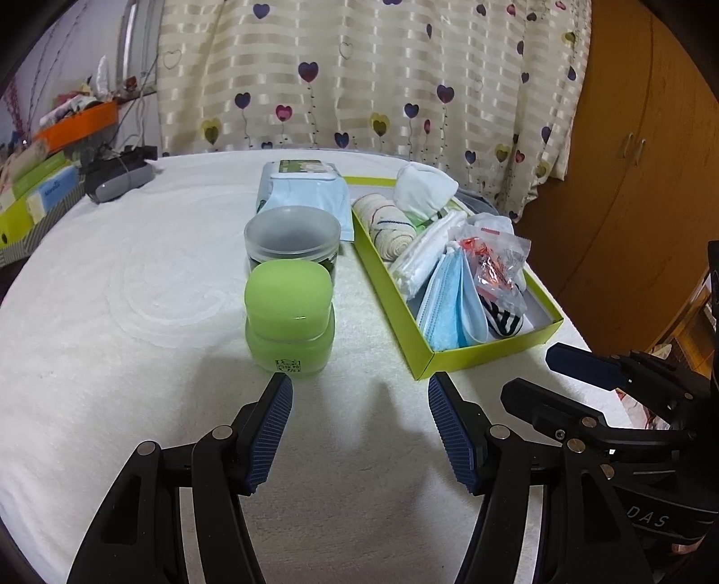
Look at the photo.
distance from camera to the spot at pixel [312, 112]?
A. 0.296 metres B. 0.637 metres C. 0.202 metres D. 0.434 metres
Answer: B
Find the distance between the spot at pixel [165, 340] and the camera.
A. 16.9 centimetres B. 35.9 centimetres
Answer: A
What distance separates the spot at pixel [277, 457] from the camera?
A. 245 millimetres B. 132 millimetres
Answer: B
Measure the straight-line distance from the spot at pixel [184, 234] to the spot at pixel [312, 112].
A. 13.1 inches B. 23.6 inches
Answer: B
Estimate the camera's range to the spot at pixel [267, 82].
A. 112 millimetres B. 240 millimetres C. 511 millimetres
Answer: C
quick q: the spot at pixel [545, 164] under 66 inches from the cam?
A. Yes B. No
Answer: A
